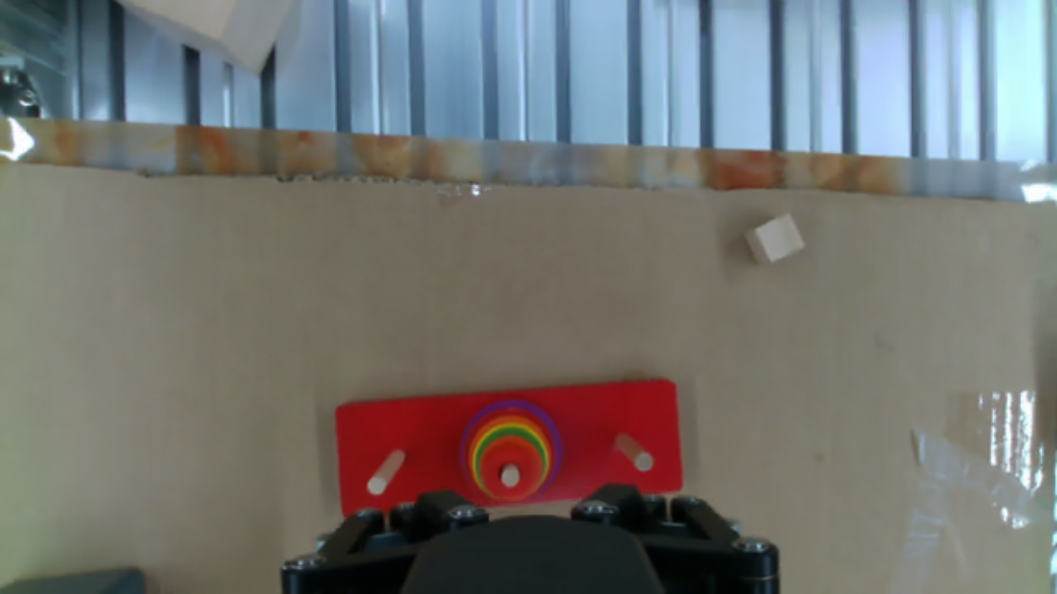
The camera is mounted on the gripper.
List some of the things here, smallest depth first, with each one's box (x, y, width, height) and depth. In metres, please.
1. colorful stacking ring: [462, 401, 100, 101], 0.347 m
2. small wooden cube: [747, 214, 57, 50], 0.393 m
3. red wooden peg board: [335, 380, 347, 135], 0.398 m

